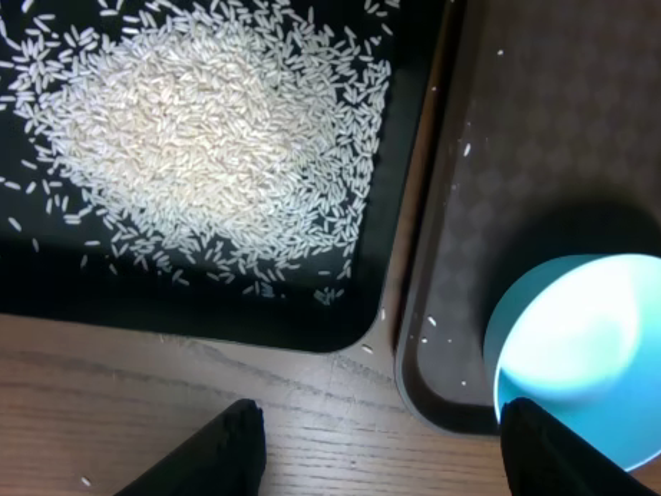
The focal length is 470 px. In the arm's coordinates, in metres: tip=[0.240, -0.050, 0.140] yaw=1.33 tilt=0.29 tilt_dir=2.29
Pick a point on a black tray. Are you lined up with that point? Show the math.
Black tray: pixel (26, 284)
Spot straight below the gripper: (327, 263)
Offset right in the image ≈ -0.138 m
Offset up in the image ≈ -0.005 m
Image right, in the arm's axes = (cos(yaw), sin(yaw)) = (cos(1.33), sin(1.33)) = (0.238, 0.971)
Image up, in the arm's axes = (-sin(yaw), cos(yaw)) = (-0.971, 0.238)
Move = offset right × image right + offset up × image up = -0.138 × (0.238, 0.971) + (-0.005) × (-0.971, 0.238) = (-0.028, -0.135) m
New position = tip + move = (0.240, -0.050) + (-0.028, -0.135) = (0.212, -0.185) m
Length of the move = √((-0.028)² + (-0.135)²) = 0.138 m
Lined up (within 0.02 m)? 0.138 ≥ 0.02, so no
